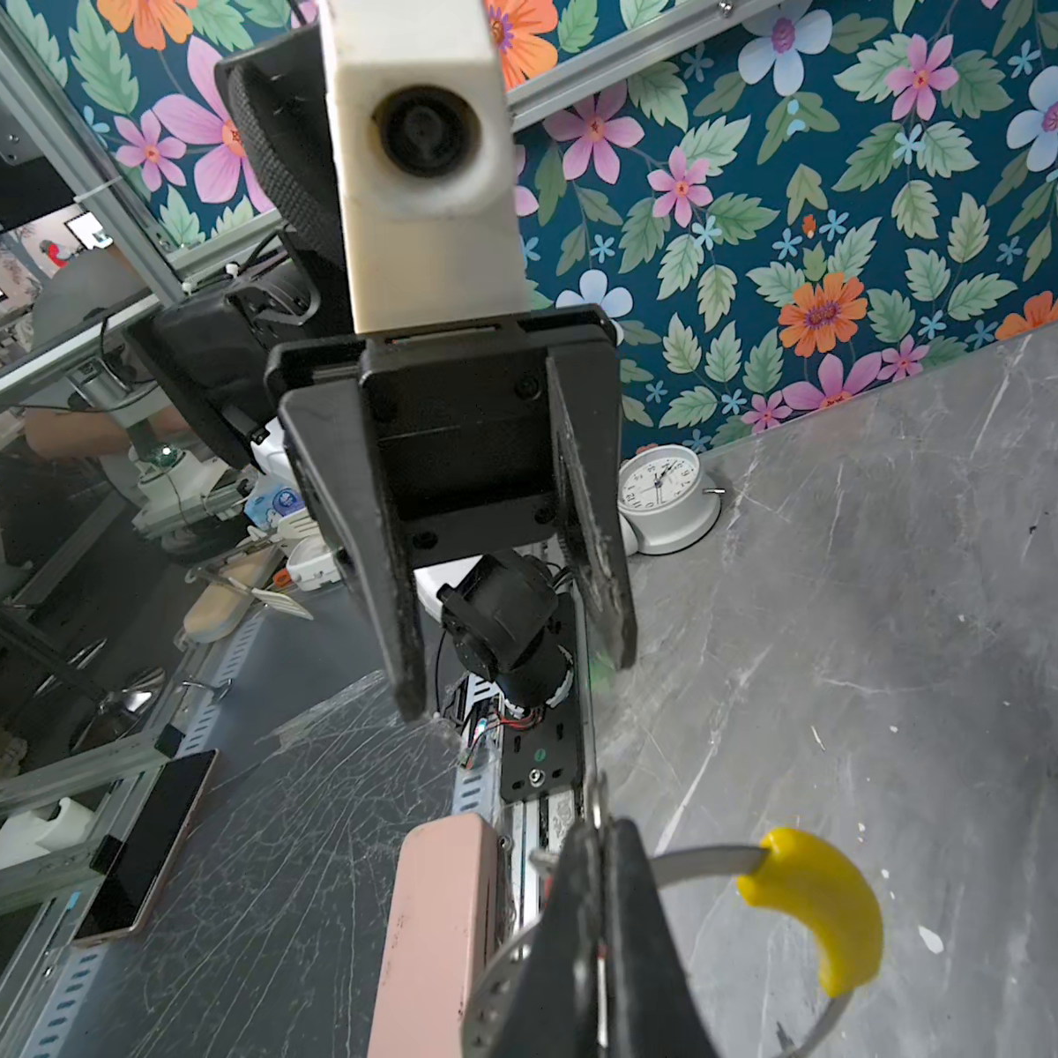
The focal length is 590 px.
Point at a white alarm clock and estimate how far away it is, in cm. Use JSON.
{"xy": [667, 494], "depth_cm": 61.7}
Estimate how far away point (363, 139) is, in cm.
11.5
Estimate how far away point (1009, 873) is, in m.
0.338
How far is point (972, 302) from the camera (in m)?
0.712
